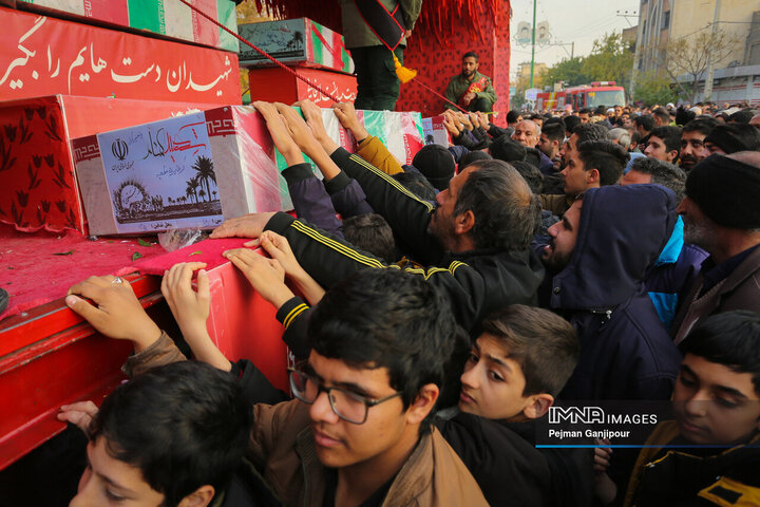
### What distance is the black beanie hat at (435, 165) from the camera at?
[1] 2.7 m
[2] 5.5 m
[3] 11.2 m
1

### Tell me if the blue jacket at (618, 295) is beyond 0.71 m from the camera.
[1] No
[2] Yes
2

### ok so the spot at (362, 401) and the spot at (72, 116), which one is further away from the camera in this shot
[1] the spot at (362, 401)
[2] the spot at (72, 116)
2

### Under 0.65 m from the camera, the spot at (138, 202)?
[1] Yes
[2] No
2

